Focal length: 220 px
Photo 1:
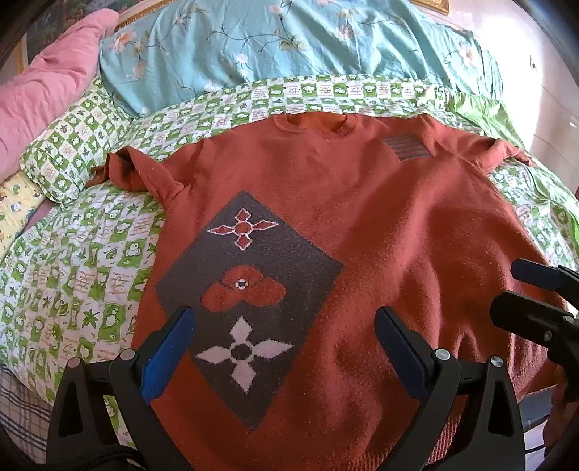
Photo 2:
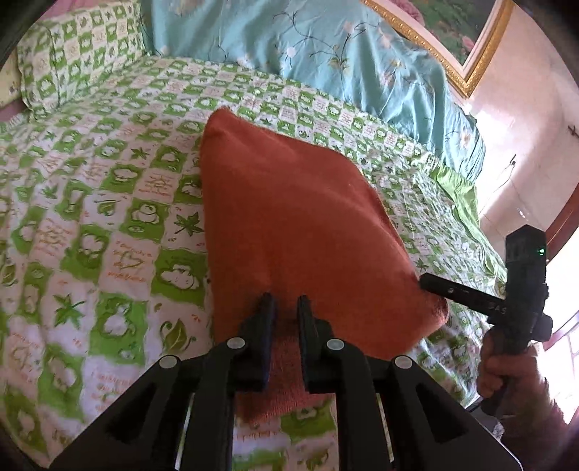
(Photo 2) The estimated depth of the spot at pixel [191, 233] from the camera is 175 millimetres.
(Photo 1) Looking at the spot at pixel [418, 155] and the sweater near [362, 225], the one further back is the spot at pixel [418, 155].
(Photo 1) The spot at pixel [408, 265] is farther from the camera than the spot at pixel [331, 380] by 55 millimetres.
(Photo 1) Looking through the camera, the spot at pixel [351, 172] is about 296 millimetres away.
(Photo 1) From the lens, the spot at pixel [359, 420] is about 110 millimetres away.
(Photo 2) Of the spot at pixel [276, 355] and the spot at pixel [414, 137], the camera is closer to the spot at pixel [276, 355].
